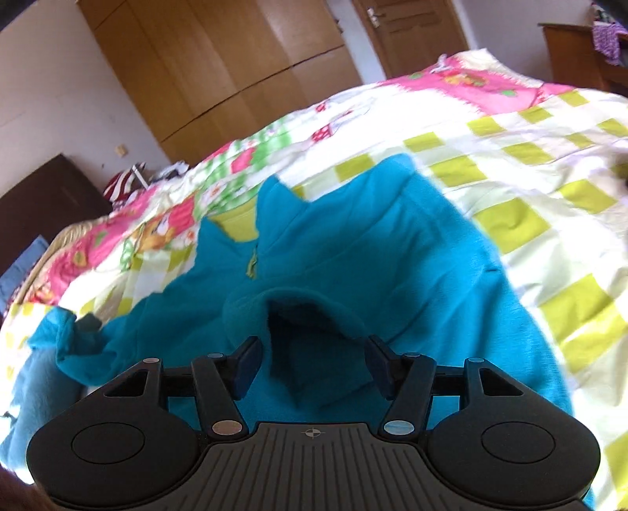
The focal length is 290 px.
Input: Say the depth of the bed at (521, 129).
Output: Roughly 31.9 cm.
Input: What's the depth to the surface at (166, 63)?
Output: Roughly 157.7 cm.
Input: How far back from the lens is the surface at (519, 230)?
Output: Roughly 20.1 cm.
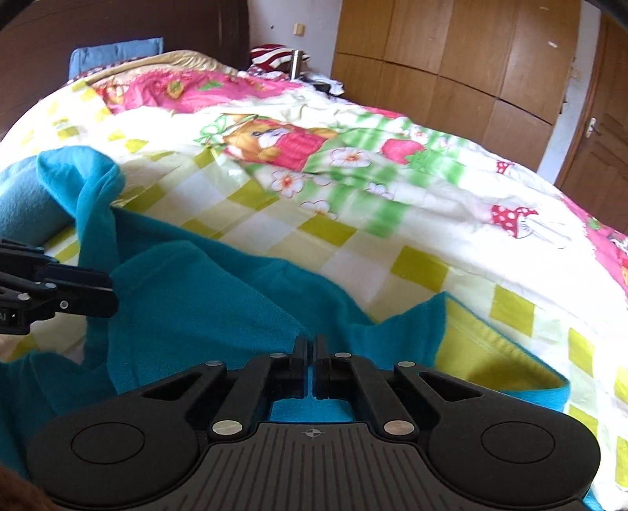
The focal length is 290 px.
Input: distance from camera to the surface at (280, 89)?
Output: Roughly 97.3 cm.
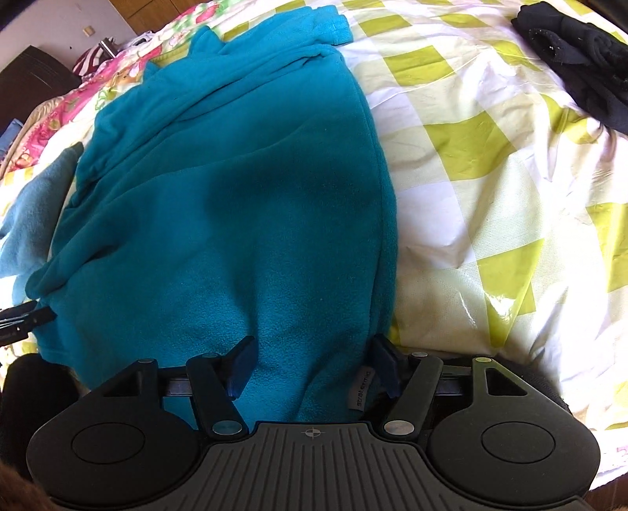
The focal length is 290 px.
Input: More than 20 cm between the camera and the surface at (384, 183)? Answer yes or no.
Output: No.
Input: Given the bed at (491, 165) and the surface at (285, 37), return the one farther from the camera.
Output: The surface at (285, 37).
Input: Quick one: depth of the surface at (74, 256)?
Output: Roughly 22.8 cm.
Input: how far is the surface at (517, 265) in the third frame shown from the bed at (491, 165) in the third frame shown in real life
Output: Roughly 6.6 cm.
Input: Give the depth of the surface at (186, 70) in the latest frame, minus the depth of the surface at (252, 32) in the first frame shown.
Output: -121.0 cm.
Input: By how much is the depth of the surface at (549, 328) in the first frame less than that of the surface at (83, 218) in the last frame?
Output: 14.9 cm.
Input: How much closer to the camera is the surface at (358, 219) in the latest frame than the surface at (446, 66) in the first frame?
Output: 54.6 cm.
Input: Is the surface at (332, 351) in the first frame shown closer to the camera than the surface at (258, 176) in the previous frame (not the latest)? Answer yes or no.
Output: Yes.
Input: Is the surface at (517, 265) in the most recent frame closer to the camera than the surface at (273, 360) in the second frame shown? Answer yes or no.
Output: No.
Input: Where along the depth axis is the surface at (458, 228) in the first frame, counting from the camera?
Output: Roughly 20.8 cm.
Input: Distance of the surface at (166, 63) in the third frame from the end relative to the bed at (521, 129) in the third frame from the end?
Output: Roughly 232.9 cm.
